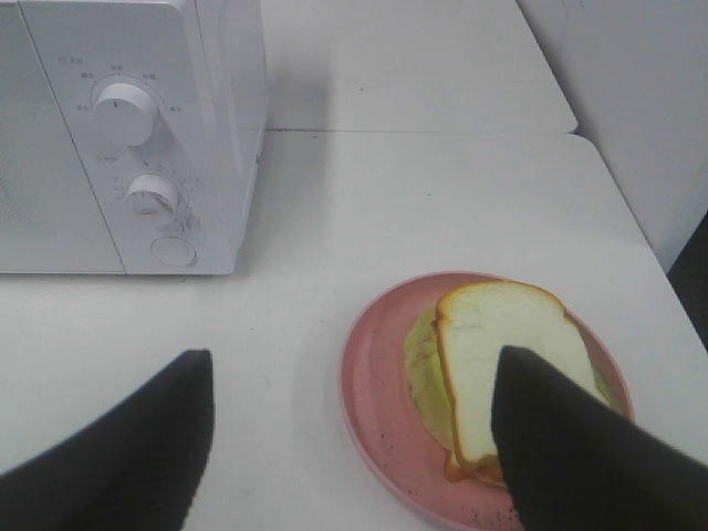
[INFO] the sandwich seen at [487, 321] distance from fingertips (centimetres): 30.8
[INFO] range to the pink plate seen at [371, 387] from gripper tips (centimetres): 31.8
